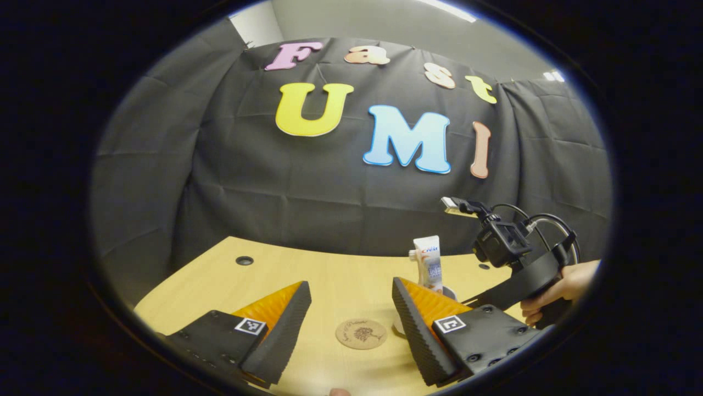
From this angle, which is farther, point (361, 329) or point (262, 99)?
point (262, 99)

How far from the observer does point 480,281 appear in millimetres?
438

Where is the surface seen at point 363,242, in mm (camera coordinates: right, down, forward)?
(53, 208, 770)

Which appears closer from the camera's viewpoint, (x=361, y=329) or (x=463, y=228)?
(x=361, y=329)

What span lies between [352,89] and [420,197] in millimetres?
689

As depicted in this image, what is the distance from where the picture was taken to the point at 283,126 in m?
0.692

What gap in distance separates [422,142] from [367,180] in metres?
0.346

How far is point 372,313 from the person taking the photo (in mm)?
330

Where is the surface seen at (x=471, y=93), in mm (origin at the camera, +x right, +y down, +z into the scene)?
(801, -828, 744)

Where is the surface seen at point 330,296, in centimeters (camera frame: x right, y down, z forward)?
(-5.5, 27.1, 38.3)

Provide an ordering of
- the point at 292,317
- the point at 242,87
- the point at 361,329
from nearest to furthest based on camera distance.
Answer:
the point at 292,317
the point at 361,329
the point at 242,87

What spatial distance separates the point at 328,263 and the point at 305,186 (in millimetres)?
379

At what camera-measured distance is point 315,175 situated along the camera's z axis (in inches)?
29.04

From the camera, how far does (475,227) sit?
0.795m

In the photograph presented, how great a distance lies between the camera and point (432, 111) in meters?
0.748

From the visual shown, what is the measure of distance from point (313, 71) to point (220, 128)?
1.967ft

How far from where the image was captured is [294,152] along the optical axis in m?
0.715

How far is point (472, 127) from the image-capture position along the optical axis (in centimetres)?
75.8

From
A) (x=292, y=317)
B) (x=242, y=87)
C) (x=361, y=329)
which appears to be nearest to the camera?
(x=292, y=317)

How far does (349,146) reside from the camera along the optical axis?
739 millimetres

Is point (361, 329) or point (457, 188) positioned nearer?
point (361, 329)

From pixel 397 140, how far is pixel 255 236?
84.4 centimetres

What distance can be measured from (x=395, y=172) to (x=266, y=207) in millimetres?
611
